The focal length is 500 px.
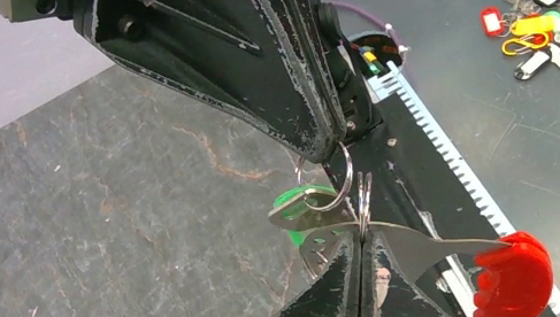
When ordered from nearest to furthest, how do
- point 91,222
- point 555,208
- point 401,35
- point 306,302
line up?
point 306,302 < point 555,208 < point 401,35 < point 91,222

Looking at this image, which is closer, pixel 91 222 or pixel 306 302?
pixel 306 302

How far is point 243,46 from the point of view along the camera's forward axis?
150 mm

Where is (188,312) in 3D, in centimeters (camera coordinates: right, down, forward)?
(-9.3, 16.0, 53.0)

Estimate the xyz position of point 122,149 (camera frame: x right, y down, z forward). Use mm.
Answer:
(-205, -10, 709)

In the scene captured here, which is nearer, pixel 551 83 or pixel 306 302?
pixel 306 302

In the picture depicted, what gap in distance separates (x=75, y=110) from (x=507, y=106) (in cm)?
61.5

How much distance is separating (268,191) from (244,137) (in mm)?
91

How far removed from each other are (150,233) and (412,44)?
386mm

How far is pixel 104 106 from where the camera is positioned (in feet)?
2.555

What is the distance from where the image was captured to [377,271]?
109mm

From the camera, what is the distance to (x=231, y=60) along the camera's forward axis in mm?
157

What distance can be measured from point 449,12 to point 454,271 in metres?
0.340

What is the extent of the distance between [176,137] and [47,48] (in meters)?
0.293

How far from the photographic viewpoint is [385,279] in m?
0.103

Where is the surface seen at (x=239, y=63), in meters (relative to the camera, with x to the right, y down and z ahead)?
(-0.011, -0.028, 0.156)

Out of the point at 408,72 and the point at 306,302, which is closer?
the point at 306,302

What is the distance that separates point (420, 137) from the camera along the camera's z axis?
0.523 m

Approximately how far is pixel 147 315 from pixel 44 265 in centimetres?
17.8

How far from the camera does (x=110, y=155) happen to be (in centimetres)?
71.3

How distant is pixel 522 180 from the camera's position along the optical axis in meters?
0.449

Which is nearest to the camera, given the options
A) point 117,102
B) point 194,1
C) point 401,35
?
point 194,1

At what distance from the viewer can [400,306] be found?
87 mm
